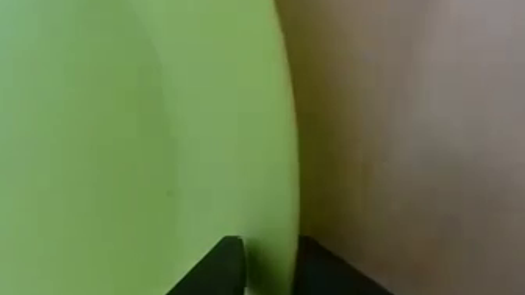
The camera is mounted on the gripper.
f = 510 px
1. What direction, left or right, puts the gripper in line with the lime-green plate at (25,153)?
left
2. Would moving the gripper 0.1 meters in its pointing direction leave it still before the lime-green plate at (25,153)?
no
